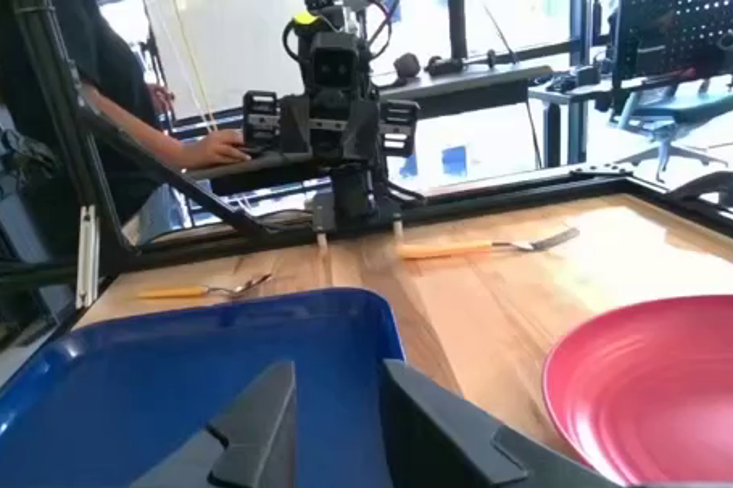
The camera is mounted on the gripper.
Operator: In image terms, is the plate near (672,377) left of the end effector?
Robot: nope
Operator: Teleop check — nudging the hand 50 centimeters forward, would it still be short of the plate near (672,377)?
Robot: nope
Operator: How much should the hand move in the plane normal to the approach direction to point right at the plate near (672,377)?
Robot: 24.1 centimeters right, 11.9 centimeters down
